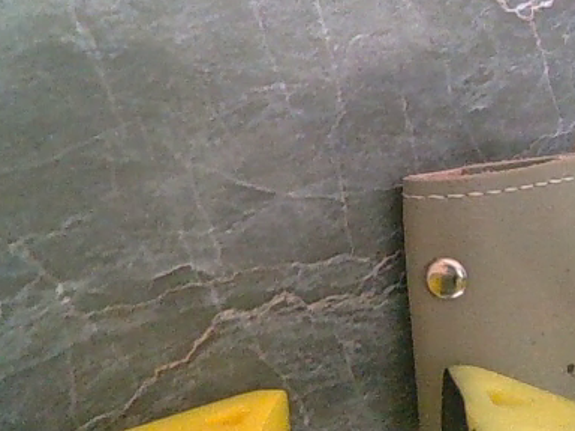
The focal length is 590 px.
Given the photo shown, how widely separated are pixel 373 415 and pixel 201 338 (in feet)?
0.11

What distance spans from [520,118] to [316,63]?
0.04m

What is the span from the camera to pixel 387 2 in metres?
0.09

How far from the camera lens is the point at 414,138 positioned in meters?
0.10

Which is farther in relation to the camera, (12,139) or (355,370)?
(355,370)

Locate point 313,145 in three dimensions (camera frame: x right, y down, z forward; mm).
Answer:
(4, -11, 93)

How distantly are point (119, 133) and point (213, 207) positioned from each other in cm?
1.7

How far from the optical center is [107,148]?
0.273ft

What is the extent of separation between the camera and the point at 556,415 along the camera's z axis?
2.82 inches

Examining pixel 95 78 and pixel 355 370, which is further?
pixel 355 370

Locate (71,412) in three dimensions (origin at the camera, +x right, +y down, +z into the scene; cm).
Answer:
(-3.0, 2.7, 8.7)

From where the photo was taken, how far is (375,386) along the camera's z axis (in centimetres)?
10.4

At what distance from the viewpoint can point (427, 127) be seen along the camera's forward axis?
99 mm

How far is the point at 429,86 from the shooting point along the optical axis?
0.10 meters

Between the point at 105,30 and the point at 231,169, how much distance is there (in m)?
0.03

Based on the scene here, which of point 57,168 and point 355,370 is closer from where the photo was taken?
point 57,168

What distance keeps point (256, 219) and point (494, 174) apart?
38 millimetres

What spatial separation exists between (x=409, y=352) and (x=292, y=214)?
3.4 centimetres

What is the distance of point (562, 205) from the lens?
0.09 meters

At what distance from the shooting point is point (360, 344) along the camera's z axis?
10.1cm

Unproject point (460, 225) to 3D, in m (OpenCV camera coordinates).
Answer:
(0.027, 0.002, 0.090)
